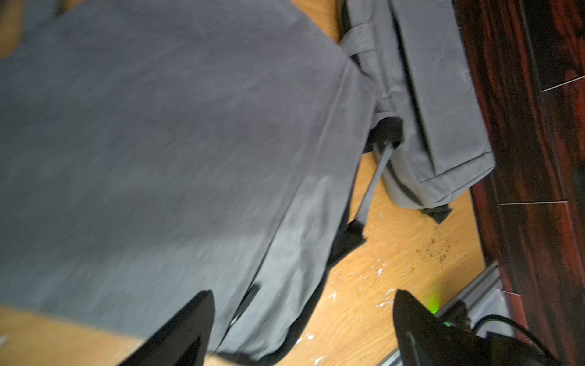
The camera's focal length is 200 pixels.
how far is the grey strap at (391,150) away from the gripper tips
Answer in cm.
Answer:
24.9cm
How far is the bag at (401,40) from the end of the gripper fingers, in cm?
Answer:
40.4cm
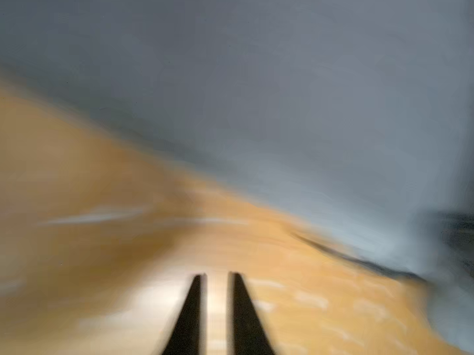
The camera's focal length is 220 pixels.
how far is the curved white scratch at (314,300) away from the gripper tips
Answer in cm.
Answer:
10.7cm
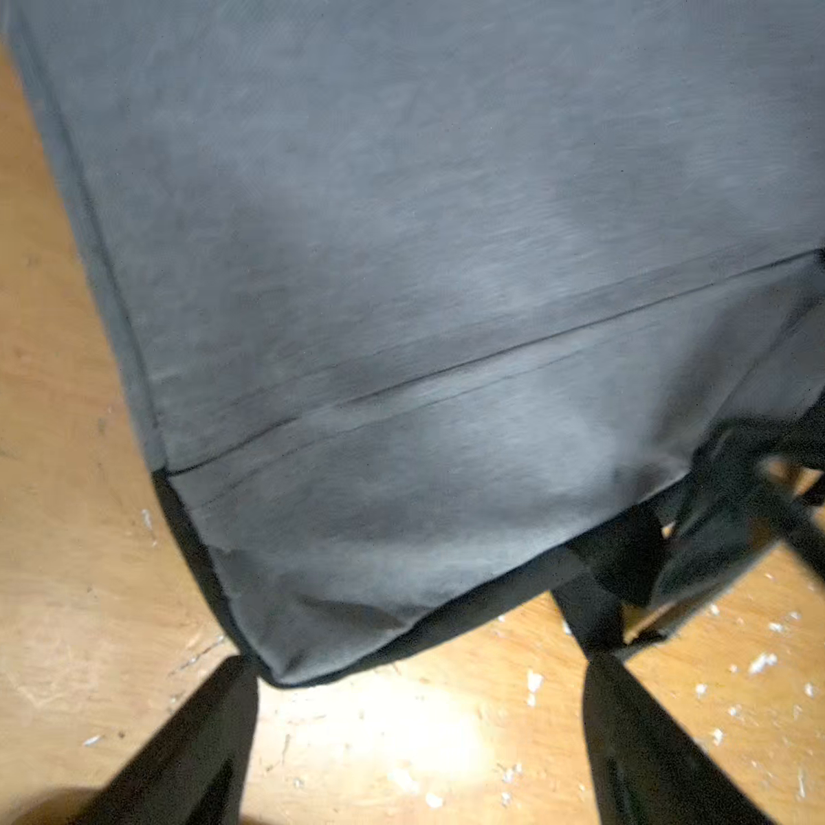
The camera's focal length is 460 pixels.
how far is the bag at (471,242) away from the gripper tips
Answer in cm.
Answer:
12.1cm
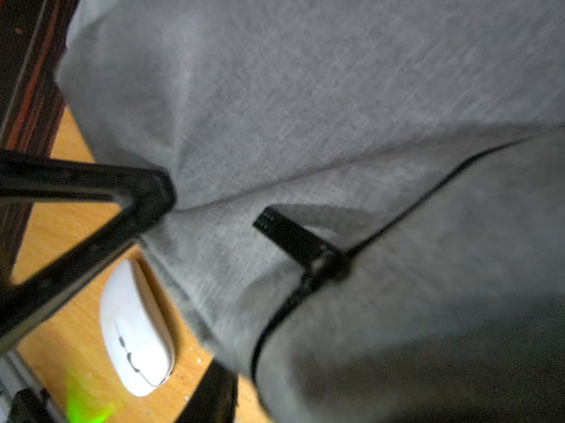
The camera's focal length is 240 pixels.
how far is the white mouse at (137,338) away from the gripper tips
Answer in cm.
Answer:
15.6cm
